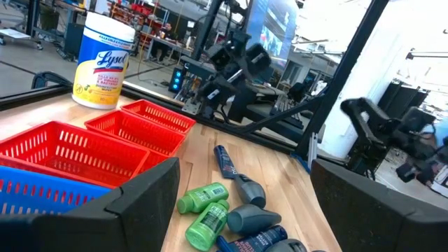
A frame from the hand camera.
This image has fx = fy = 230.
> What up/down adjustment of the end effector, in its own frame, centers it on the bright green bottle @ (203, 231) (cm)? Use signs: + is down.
15.4
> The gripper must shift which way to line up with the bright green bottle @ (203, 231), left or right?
left
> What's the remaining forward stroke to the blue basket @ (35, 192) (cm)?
9.7
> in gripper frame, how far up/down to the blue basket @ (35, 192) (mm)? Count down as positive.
87
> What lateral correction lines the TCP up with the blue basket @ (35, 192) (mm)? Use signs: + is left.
207
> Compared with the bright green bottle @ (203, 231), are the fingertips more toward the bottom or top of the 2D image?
top
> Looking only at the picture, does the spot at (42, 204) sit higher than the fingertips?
no
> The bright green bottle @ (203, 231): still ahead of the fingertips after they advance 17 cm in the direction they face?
no
